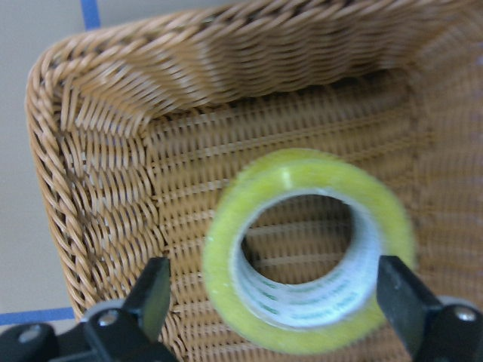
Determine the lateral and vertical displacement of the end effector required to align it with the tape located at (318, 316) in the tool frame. 2.7 centimetres right; 4.3 centimetres down
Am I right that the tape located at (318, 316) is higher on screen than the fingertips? no
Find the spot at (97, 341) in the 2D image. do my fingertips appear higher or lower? higher
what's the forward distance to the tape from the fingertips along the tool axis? 2.8 centimetres
